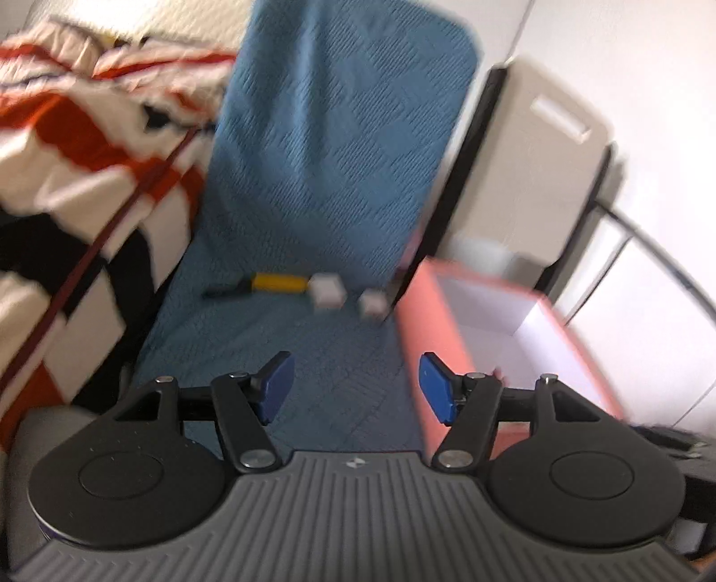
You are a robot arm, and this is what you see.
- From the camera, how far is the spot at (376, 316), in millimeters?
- It's 581 mm away.
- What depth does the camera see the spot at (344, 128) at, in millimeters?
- Close to 468 mm.
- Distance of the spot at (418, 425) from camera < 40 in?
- Yep.
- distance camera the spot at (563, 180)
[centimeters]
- 54.7 cm, roughly.
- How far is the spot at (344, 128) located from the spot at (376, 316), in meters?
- Around 0.319 m.
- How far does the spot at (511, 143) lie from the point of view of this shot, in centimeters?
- 50.1 cm from the camera.
